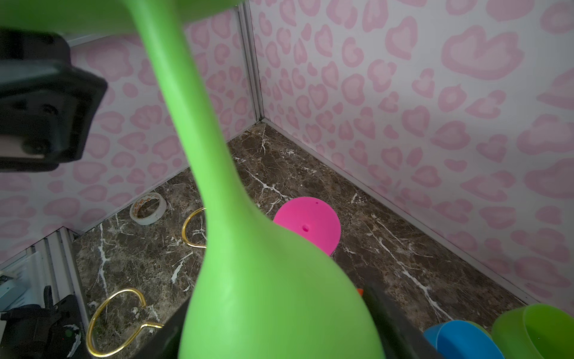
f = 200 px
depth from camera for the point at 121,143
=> 58.9 centimetres
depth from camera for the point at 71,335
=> 41.1 centimetres
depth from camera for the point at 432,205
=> 51.2 centimetres
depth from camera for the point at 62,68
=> 6.6 centimetres
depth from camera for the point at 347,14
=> 42.3 centimetres
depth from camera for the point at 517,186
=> 36.6 centimetres
